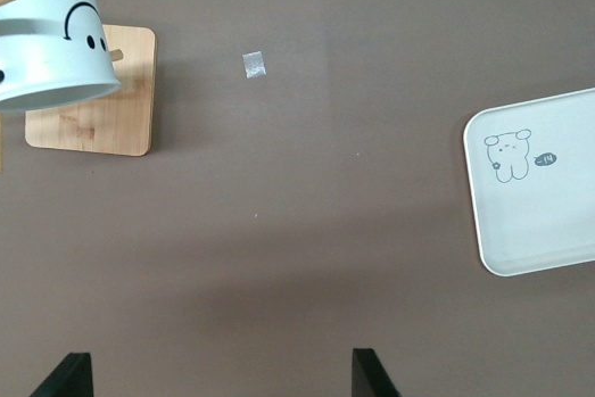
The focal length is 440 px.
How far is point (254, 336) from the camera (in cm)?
59.6
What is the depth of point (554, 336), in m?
0.587
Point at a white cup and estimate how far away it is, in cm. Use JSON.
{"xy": [40, 47], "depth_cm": 27.9}
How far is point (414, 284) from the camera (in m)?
0.583
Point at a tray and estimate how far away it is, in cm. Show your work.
Pixel: (538, 154)
Opposite edges: (536, 100), (559, 266)
Size in the image = sqrt((559 - 536)^2 + (266 - 100)^2) = 168 px
True size ≈ 21.8 cm
Depth = focal length * true size / size in the image = 440 * 21.8 / 168 = 57.1 cm
